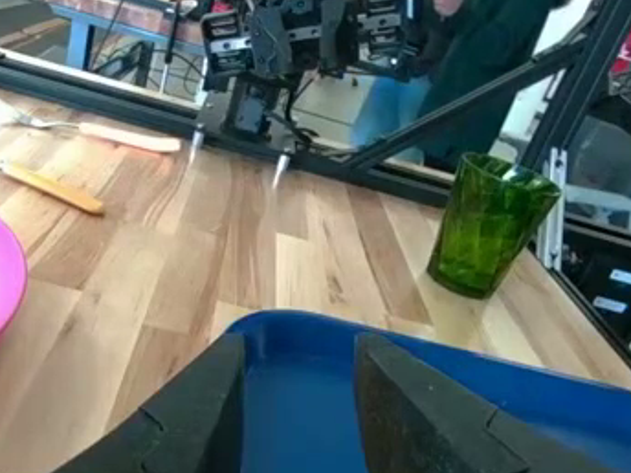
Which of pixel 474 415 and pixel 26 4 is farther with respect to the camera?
pixel 26 4

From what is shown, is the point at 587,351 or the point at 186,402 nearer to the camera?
the point at 186,402

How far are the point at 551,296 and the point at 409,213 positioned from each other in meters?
0.183

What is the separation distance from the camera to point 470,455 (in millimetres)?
65

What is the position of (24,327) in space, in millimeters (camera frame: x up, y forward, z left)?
(-53, 331, 171)

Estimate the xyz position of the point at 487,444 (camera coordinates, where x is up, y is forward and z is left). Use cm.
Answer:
(-2.3, 6.8, -1.9)

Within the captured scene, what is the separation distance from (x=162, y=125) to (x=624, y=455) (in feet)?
1.889

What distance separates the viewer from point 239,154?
73.3cm

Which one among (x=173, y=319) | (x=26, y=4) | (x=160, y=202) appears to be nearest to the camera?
(x=173, y=319)

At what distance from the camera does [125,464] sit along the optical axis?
5.8cm

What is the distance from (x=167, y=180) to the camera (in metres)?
0.593

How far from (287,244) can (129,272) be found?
16.8 centimetres

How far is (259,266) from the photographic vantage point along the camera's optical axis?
1.607ft

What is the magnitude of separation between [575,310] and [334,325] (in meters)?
0.330

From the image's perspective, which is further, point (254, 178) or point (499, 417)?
point (254, 178)

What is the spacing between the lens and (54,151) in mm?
569

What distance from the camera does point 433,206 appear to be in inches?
31.08

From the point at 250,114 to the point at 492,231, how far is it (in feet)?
1.089

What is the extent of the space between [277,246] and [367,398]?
44.3 cm

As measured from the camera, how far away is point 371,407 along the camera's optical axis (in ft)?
0.314

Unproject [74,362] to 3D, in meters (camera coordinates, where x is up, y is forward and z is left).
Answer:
(-0.071, 0.320, 0.136)

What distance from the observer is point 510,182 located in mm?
529

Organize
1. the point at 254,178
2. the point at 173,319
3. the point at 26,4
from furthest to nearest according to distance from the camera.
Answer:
the point at 26,4 > the point at 254,178 > the point at 173,319
